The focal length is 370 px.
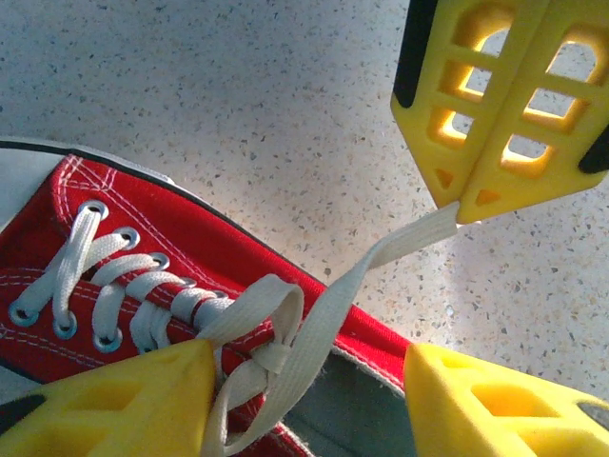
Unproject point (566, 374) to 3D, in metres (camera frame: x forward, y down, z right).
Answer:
(0.177, 0.071, 0.126)

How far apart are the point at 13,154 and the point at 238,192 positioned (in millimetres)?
91

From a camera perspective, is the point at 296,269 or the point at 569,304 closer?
the point at 296,269

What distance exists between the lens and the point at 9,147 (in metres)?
0.140

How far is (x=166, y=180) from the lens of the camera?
0.156 metres

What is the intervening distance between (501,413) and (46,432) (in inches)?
3.18

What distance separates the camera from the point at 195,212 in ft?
0.486

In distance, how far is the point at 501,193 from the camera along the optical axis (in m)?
0.091

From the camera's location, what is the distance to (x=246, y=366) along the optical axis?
96 millimetres

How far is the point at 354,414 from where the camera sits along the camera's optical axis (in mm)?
146

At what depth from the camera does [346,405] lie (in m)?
0.146

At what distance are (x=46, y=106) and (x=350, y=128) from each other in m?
0.161

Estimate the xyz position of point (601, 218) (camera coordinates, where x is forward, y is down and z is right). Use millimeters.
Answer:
(204, -5, 166)

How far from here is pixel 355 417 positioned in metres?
0.145

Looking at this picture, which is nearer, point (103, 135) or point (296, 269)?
point (296, 269)

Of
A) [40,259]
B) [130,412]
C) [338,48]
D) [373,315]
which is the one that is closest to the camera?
[130,412]

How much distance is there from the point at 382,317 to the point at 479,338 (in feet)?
0.160

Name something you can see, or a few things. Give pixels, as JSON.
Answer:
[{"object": "lace", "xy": [333, 295]}]
